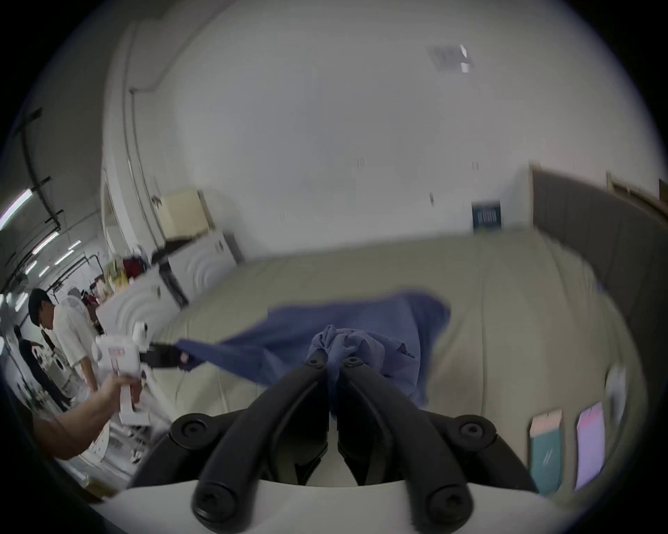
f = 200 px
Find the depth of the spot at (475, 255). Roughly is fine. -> About 24 in.
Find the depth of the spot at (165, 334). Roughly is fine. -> About 30 in.
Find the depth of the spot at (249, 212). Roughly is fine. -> About 58 in.
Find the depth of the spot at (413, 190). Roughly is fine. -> About 38 in.
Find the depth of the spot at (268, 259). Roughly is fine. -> About 50 in.
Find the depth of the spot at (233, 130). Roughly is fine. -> About 44 in.
